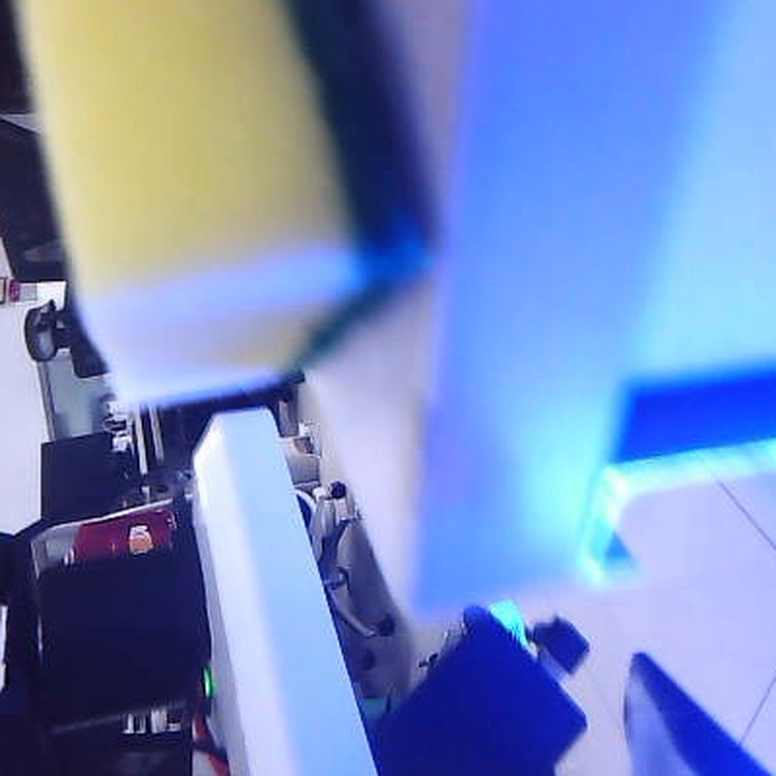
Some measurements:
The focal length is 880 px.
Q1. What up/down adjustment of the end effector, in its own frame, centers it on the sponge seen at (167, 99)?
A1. Up 5.6 cm.

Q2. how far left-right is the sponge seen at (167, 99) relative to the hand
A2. Left 0.9 cm.

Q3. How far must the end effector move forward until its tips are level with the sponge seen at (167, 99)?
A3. About 1.6 cm.

